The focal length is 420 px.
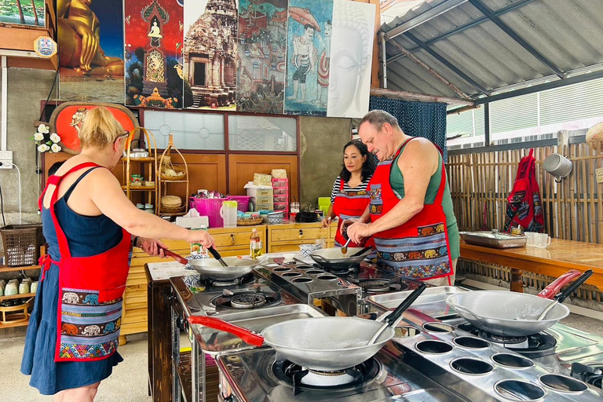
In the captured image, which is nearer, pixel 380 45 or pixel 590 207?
pixel 590 207

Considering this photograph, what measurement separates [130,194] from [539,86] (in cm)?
534

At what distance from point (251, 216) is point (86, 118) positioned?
2952 mm

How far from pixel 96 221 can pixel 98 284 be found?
281 mm

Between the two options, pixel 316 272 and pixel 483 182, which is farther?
pixel 483 182

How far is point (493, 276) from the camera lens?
6.05 meters

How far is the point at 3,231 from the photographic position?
3.89m

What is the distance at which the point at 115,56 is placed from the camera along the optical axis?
4602 millimetres

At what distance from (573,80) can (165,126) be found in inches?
197

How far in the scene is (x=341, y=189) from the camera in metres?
3.91

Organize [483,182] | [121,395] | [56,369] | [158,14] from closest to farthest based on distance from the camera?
[56,369] < [121,395] < [158,14] < [483,182]

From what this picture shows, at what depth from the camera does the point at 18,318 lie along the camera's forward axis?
4.03 m

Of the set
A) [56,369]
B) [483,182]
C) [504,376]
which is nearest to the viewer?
[504,376]

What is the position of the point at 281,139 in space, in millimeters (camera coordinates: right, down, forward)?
(-268, -824, 5562)

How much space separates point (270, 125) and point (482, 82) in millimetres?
3202

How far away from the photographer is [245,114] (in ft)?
17.5

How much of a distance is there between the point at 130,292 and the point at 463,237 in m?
3.50

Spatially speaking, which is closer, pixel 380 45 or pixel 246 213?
pixel 246 213

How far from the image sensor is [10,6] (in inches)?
150

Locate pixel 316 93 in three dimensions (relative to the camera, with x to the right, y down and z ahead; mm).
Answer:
(196, -1457, 5613)

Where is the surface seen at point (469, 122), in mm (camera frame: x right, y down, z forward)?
(2733, -1274, 6781)

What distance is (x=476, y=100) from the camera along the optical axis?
643cm

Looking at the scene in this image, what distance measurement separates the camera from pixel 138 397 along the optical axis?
3.08 meters
